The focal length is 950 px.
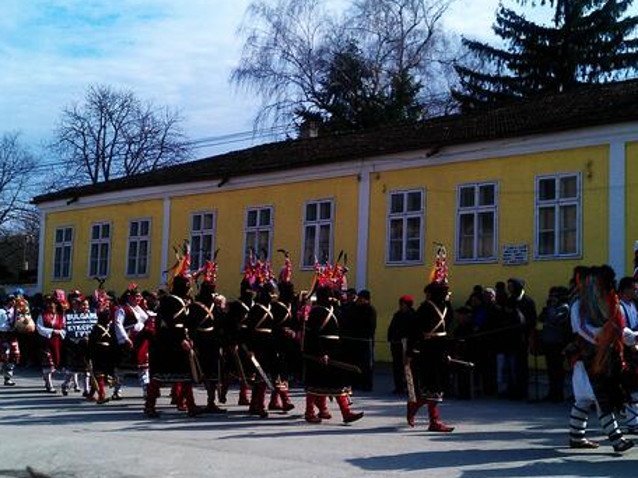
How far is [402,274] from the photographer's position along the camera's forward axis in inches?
1025

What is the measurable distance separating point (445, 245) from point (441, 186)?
161 centimetres

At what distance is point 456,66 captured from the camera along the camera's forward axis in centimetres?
4495

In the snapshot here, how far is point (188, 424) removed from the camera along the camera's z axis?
1378cm

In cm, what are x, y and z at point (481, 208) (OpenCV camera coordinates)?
(422, -78, 2451)

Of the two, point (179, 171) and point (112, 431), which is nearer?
point (112, 431)

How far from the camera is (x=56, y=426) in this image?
13154 millimetres

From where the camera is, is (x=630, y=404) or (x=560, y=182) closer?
(x=630, y=404)

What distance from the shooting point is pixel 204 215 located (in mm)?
32660

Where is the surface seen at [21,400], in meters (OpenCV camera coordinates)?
(-5.34, 2.90, 17.09)

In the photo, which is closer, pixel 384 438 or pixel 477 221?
pixel 384 438

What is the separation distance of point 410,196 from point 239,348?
469 inches

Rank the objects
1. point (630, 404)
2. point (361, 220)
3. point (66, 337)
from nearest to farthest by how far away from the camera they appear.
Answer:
1. point (630, 404)
2. point (66, 337)
3. point (361, 220)

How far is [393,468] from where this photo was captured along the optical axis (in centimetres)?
979

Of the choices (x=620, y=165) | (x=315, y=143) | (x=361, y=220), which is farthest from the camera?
(x=315, y=143)

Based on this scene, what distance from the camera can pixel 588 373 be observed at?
11.2 metres

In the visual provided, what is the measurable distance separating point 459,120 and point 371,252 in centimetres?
510

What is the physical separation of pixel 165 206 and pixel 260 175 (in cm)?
514

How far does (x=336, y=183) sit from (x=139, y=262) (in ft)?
33.2

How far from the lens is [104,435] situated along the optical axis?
40.4 ft

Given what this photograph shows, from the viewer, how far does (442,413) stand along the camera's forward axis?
15501 mm

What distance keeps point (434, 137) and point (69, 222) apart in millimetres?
18646

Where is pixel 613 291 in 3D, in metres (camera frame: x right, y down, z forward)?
(3.48, 0.62, 11.21)
